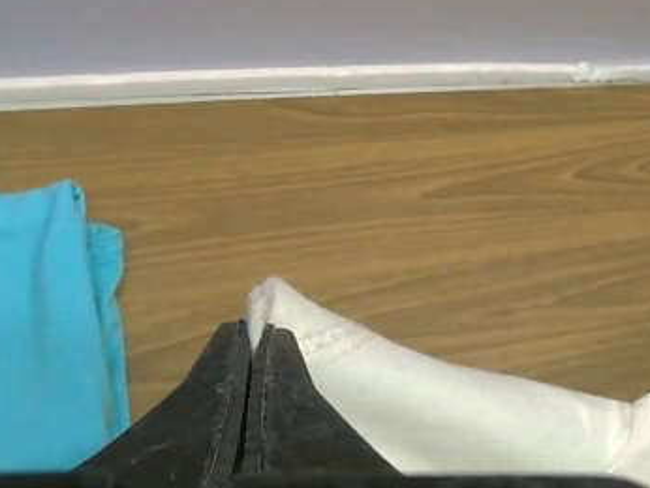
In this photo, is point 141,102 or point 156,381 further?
point 141,102

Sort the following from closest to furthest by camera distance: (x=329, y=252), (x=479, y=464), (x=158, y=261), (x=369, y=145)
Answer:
1. (x=479, y=464)
2. (x=158, y=261)
3. (x=329, y=252)
4. (x=369, y=145)

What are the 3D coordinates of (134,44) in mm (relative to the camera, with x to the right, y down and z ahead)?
(-98, -103, 375)

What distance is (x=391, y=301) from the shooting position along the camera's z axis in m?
0.356

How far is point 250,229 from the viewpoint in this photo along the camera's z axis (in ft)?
1.169

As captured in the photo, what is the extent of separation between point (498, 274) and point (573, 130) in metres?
0.123

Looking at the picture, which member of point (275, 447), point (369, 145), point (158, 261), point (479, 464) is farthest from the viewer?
point (369, 145)

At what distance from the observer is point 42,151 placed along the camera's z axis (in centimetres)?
35.0

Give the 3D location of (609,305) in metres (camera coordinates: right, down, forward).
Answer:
(0.147, 0.032, 0.387)

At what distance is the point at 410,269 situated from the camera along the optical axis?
367 millimetres

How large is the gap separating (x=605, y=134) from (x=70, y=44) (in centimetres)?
31.1

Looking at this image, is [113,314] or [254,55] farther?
[254,55]

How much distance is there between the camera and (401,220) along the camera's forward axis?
38.2 cm

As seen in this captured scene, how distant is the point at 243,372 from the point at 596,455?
0.842 ft

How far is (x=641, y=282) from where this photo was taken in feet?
1.311

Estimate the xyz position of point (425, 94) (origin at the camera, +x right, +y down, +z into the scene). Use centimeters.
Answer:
(5.8, -8.6, 43.2)

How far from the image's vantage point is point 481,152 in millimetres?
420

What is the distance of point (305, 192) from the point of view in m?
0.376

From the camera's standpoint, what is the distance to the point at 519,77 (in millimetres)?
465

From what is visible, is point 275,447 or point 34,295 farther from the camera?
point 34,295

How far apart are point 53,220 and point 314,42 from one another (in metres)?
0.182

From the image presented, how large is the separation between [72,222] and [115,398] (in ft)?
0.251
